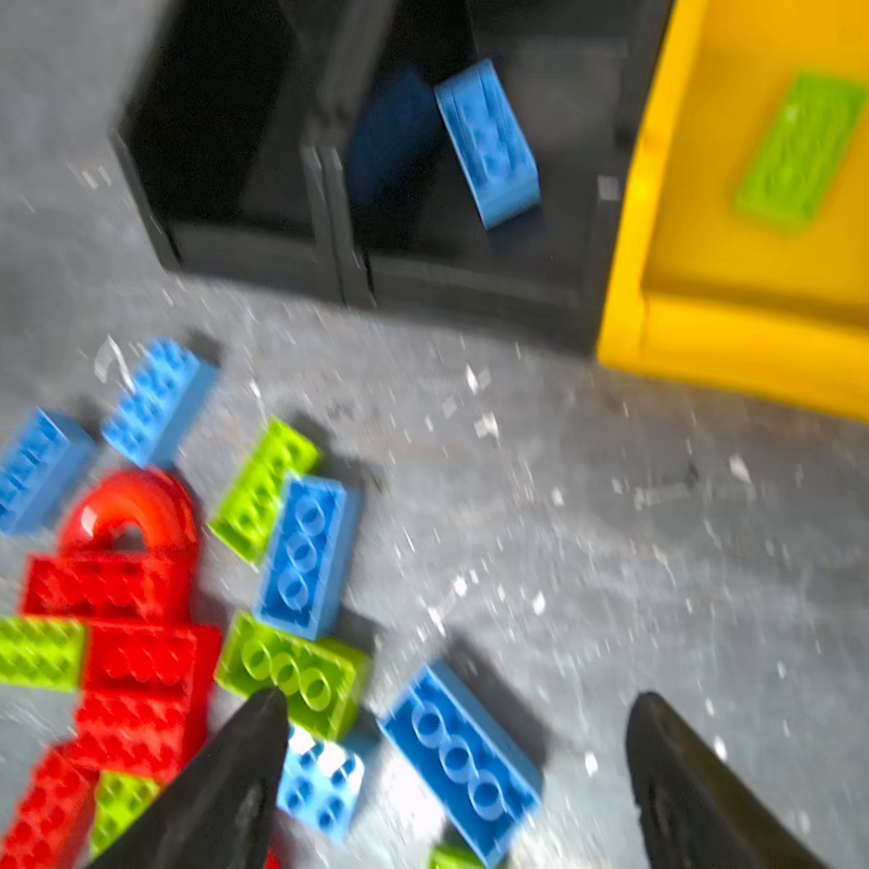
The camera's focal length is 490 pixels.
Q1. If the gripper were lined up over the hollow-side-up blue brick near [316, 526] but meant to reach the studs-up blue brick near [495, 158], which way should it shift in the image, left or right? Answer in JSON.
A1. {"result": "right"}

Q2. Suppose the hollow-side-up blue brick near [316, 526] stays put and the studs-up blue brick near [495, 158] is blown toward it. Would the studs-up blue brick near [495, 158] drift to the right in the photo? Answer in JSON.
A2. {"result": "no"}

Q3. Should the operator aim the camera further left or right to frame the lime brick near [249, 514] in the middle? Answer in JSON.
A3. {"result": "left"}

